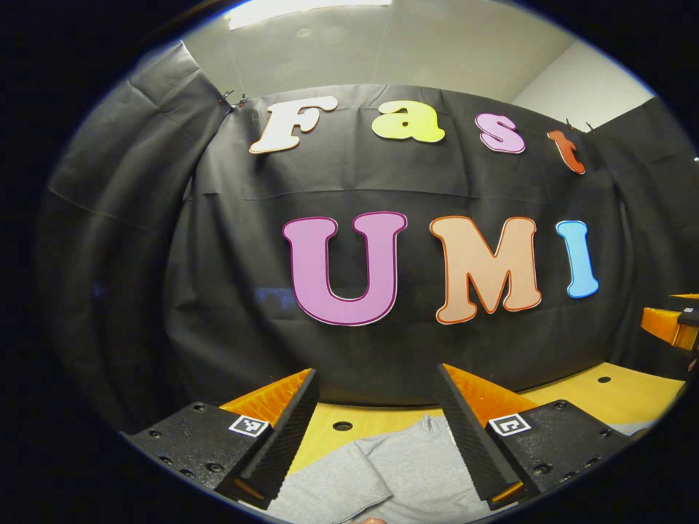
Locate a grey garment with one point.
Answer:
(393,473)

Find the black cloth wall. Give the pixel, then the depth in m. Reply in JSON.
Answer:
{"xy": [378, 349], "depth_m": 0.551}

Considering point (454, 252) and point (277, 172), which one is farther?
point (277, 172)

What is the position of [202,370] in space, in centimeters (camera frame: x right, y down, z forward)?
(-44.3, 34.8, 51.3)

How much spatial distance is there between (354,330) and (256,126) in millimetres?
827

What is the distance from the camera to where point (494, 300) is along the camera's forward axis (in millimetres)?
497

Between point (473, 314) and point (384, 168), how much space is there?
19.85 inches

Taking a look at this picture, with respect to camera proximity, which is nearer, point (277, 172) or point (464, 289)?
point (464, 289)

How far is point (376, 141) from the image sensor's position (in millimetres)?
609

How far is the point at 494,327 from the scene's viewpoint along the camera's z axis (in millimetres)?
487

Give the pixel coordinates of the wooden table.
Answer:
(611, 393)

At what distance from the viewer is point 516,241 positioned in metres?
0.515

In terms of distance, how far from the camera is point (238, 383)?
54.2 cm

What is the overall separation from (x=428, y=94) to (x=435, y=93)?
1.32 inches

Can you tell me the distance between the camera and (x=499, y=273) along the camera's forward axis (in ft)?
1.659

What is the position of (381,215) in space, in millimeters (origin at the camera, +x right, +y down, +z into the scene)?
(77, -128, 552)

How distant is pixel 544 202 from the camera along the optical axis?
526 millimetres

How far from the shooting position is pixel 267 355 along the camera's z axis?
0.582 metres

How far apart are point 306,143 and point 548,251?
32.48 inches
